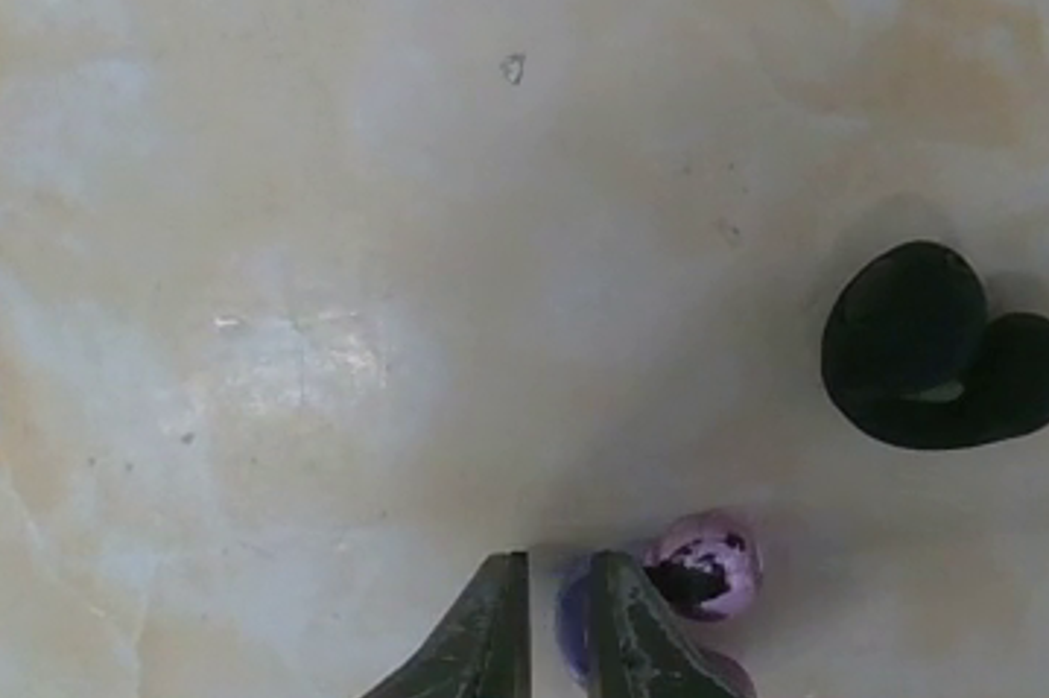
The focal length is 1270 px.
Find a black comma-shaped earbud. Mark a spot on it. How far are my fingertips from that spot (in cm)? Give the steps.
Where the fingertips would meet: pixel (560, 575), depth ≈ 14.9 cm
Black comma-shaped earbud: pixel (951, 378), depth ≈ 13.6 cm
Forward = object depth − fingertip depth = 13.6 − 14.9 = -1.3 cm
Right of the fingertips ≈ 4.2 cm
Down from the fingertips ≈ -2.3 cm
Distance = √(forward² + right² + down²) = √((-1.3)² + 4.2² + (-2.3)²) = 5.0 cm
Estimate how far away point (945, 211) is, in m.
0.136
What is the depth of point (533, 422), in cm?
14.7
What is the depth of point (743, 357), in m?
0.143
